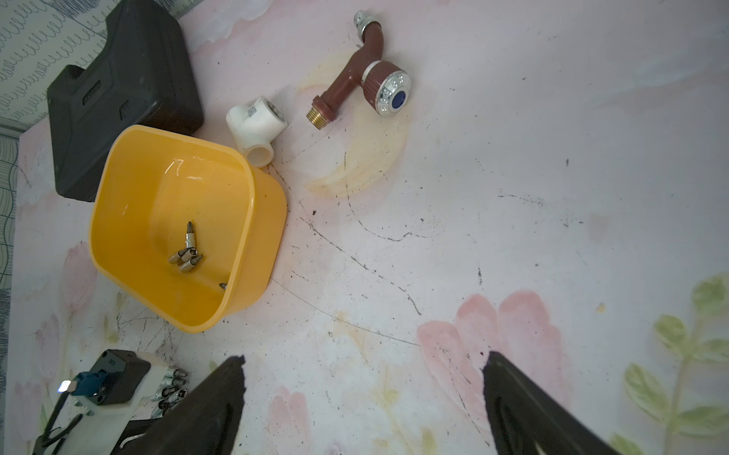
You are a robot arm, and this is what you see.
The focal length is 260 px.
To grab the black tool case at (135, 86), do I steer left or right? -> left
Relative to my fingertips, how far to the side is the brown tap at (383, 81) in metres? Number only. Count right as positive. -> 0.017
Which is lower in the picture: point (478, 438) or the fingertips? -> point (478, 438)
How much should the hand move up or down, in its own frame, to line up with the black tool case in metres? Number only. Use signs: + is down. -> -0.088
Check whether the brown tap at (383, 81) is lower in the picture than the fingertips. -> no
